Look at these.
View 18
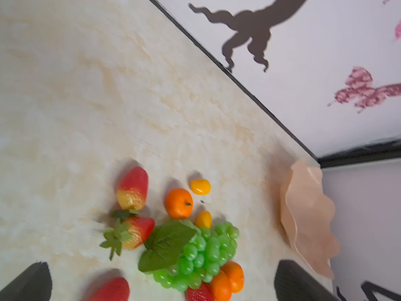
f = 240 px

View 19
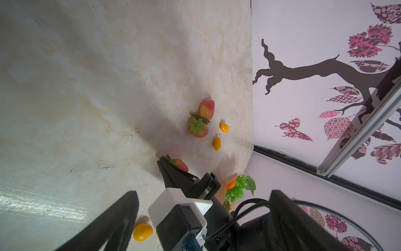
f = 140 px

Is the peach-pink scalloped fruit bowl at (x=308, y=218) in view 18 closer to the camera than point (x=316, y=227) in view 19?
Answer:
No.
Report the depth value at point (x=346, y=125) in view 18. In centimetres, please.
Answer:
81.3 cm.
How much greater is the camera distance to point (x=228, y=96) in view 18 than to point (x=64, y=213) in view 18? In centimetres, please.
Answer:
31.2 cm.
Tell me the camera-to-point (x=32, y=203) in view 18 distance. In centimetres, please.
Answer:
22.0 cm.
